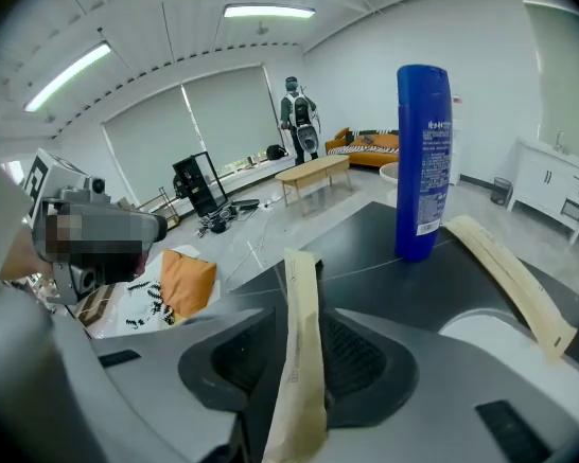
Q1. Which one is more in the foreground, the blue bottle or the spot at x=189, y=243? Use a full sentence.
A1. In the depth comparison of the blue bottle and the spot at x=189, y=243, the closer one is the blue bottle.

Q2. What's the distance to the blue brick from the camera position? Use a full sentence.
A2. I'd need a view that shows the blue brick, and this one doesn't.

